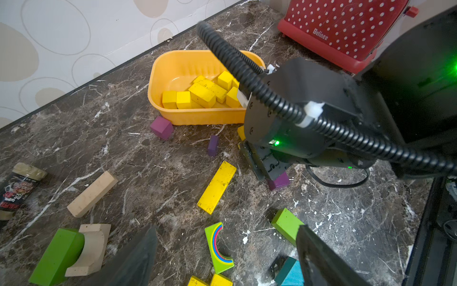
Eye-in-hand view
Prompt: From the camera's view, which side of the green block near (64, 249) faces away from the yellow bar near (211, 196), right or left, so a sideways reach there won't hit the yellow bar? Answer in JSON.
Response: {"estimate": "left"}

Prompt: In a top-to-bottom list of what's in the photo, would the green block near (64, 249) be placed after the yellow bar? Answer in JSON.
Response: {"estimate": "yes"}

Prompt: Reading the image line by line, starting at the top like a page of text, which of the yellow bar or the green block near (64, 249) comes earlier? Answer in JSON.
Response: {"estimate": "the yellow bar"}

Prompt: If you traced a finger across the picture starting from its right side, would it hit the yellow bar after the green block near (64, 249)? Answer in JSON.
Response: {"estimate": "no"}

